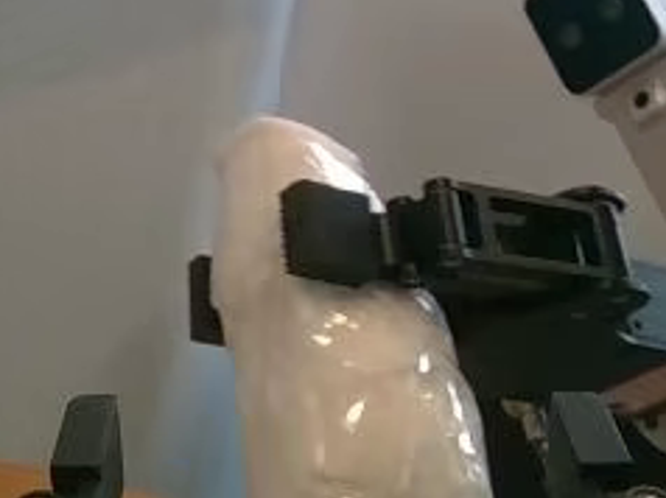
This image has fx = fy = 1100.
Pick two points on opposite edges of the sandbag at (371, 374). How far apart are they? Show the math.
Real size ≈ 4.0 cm
Opposite edges: (237, 395), (458, 362)
Size in pixels = √((458 − 237)² + (395 − 362)²) = 223 px
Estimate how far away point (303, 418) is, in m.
0.18
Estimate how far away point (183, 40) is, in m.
1.11
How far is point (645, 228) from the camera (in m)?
1.22
